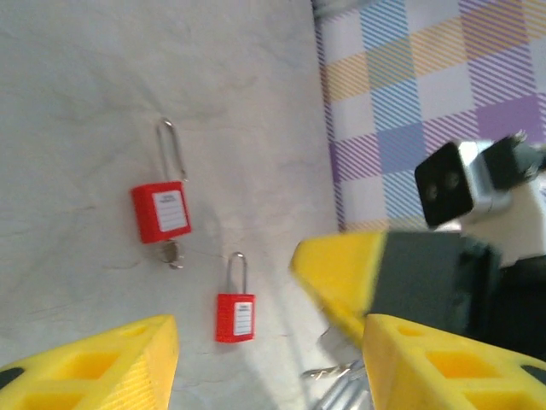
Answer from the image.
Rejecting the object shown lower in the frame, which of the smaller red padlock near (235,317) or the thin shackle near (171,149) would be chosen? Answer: the thin shackle
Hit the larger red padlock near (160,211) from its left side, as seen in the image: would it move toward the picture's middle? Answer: yes
